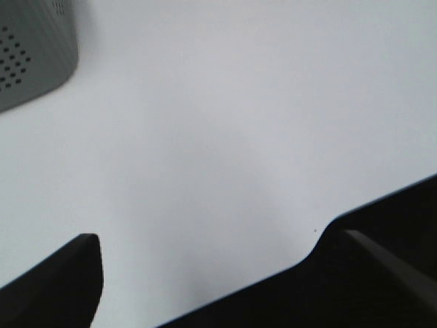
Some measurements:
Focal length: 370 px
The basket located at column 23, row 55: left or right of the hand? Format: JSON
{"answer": "left"}
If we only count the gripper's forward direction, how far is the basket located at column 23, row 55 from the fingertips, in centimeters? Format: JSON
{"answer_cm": 25.6}
